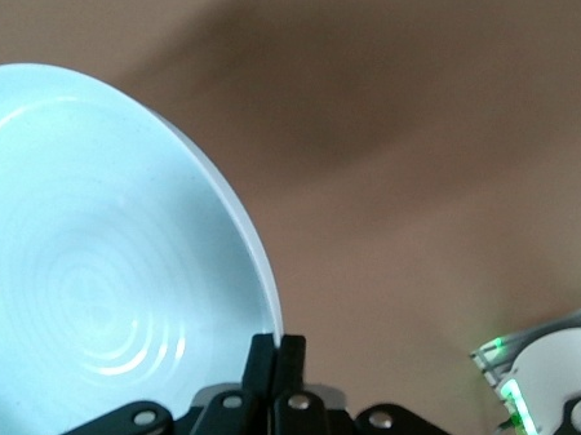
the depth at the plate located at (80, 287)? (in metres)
0.210 m
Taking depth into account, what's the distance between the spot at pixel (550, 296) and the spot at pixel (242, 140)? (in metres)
0.420 m
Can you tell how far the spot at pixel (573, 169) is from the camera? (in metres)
0.499 m
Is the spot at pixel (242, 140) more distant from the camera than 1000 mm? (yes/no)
no
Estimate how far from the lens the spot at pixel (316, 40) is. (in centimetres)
43.8 cm
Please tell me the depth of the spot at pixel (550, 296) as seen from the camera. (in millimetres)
604 mm
